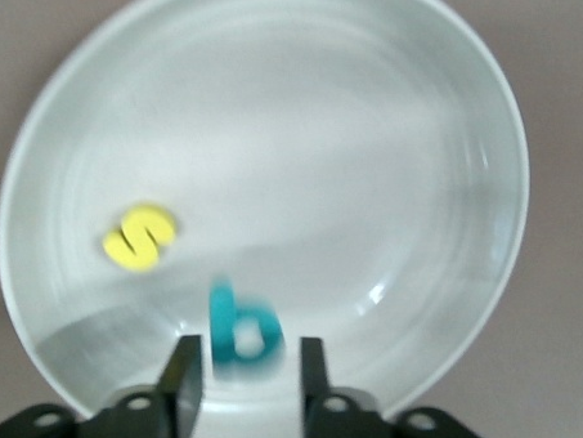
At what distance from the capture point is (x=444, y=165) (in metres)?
0.21

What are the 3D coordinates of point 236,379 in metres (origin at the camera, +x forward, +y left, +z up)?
(0.226, 0.025, -0.071)

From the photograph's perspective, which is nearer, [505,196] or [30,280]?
[30,280]

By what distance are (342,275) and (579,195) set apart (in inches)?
5.17

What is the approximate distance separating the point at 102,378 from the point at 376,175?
0.14 meters

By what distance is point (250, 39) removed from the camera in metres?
0.17

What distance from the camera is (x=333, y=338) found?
23.2 centimetres

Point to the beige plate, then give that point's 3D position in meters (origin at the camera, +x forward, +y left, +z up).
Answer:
(475, 121), at (0.199, -0.074, 0.039)

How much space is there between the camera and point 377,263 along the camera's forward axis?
22.3cm

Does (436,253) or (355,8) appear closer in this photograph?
(355,8)

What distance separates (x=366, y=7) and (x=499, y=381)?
22.3cm

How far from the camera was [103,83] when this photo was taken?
154mm

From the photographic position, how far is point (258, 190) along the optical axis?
19.4 centimetres

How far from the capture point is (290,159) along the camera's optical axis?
19.2 cm

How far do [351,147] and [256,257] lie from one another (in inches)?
2.31

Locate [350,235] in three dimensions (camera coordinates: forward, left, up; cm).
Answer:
(21.3, -2.5, -0.7)

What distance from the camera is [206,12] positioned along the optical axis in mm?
155

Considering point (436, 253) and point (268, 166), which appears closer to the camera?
point (268, 166)
